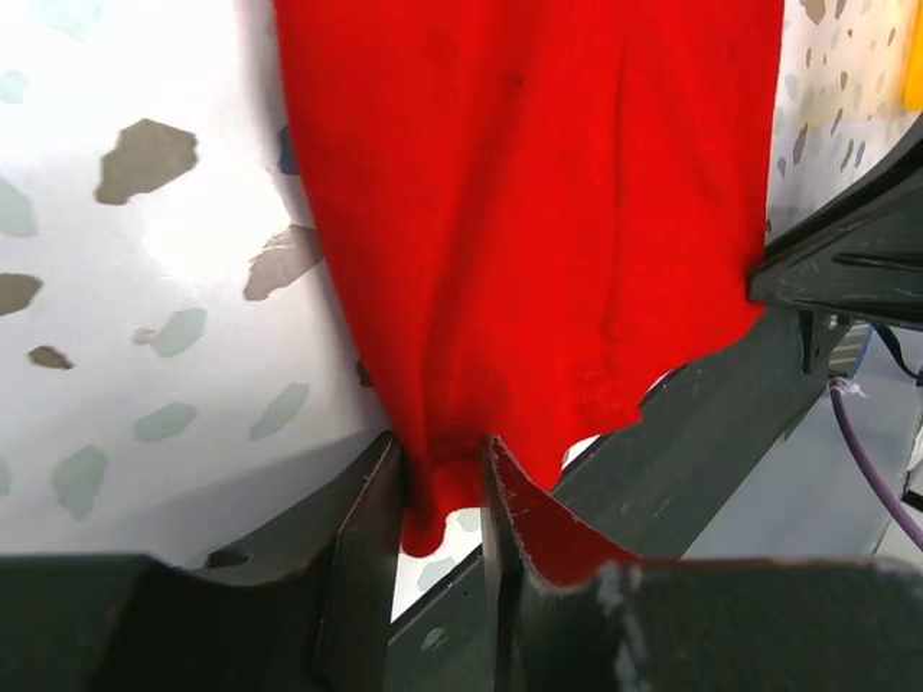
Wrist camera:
(1) How far is the red cloth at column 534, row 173 displaced sideways from the gripper fingers? Answer in a sentence.
Solution: My estimate is 2.5 cm right.
(2) find the forward offset of the red cloth from the fingertips along the gripper's axis
Tell me briefly.
Solution: Close to 5.4 cm.
